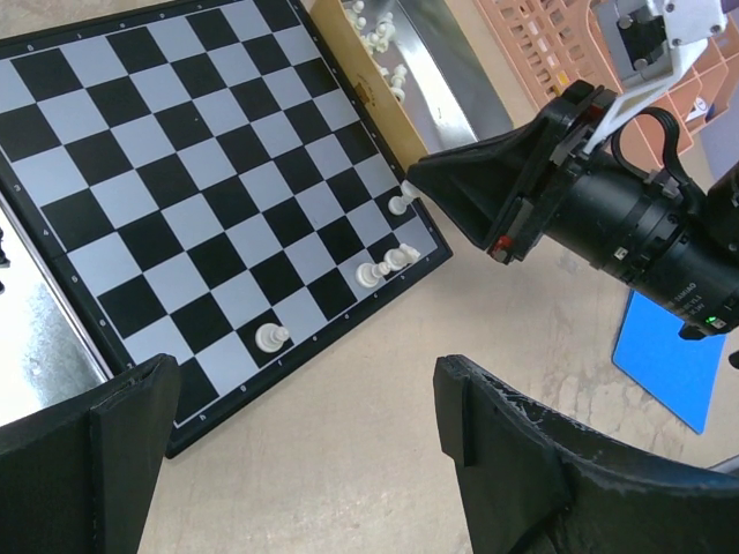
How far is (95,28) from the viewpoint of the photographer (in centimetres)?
33.1

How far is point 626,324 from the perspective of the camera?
1.832 feet

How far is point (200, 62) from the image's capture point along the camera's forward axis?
36.4 cm

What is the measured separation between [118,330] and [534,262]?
15.42 inches

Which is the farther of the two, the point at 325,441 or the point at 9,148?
the point at 325,441

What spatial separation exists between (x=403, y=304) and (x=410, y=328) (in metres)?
0.021

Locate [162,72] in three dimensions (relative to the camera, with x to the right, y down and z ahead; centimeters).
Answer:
(-14.9, -14.7, 34.7)

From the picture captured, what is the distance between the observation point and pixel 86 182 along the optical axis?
1.001ft

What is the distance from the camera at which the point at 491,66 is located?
0.554 meters

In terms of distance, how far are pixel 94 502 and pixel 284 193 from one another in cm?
30.3

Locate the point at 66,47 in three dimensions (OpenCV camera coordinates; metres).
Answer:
(-0.203, -0.153, 0.318)

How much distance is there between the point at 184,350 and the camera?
31.2cm

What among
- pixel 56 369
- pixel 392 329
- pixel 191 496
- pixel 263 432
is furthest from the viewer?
pixel 392 329

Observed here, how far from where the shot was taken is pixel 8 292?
11.08 inches

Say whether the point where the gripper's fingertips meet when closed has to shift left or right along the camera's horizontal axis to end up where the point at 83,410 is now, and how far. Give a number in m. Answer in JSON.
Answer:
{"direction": "left", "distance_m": 0.038}

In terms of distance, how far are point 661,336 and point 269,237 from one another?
18.62 inches

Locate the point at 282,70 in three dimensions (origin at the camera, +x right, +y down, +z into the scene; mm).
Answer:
(-71, -167, 398)

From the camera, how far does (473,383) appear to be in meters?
0.121

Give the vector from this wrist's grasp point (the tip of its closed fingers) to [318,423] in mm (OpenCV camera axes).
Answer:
(-21, 81, 217)

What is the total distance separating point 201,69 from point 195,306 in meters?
0.179

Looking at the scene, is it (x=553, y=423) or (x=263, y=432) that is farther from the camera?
(x=263, y=432)

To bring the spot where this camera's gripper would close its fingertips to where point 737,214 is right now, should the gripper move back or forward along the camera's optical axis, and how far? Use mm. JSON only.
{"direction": "forward", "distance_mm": 77}

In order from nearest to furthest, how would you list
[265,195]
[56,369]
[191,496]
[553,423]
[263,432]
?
[553,423] < [56,369] < [191,496] < [263,432] < [265,195]

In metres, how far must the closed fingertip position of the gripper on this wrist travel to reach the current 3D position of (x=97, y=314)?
0.209

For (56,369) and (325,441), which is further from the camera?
(325,441)

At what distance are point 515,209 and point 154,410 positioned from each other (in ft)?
0.769

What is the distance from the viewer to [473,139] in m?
0.504
